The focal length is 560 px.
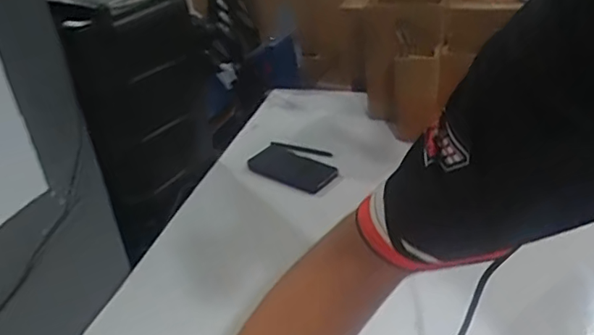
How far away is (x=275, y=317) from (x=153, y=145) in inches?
23.48

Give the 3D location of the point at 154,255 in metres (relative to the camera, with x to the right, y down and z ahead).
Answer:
(-0.215, 0.133, 0.838)

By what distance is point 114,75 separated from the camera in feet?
2.815

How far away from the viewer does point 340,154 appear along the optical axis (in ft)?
3.401

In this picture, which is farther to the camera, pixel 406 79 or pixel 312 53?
pixel 312 53

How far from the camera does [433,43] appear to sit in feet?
3.390

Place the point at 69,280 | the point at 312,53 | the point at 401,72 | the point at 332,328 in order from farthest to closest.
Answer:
the point at 312,53 → the point at 401,72 → the point at 69,280 → the point at 332,328

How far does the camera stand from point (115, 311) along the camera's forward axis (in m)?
0.751

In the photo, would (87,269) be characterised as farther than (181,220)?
No

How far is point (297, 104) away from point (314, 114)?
0.052 metres

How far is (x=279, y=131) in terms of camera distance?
1213 millimetres

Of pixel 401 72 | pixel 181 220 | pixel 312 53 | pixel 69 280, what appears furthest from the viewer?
pixel 312 53

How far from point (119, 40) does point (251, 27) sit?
22.07 inches

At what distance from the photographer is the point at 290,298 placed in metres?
0.451

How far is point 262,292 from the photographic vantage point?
82.8 cm

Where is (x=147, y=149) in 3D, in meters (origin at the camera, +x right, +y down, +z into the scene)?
(-0.257, -0.032, 0.955)

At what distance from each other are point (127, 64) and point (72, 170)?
0.265m

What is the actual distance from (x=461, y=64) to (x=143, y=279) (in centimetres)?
69.4

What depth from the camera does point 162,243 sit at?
859 mm

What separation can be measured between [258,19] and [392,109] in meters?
0.491

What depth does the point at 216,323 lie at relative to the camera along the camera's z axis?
768 mm

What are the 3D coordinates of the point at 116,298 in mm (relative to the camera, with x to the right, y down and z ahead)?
(-249, 180, 767)

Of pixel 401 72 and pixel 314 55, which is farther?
pixel 314 55
